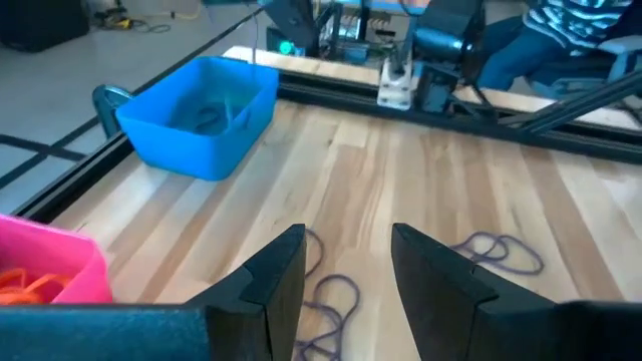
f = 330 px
please estimate depth for the pink basket seen at (43, 250)
0.239 m.
Based on this photo, what's the distance between the pink basket seen at (43, 250) and the blue basket seen at (186, 136)?
0.147 m.
Is the blue basket seen at (186, 136)'s width under 0.093 m?
No.
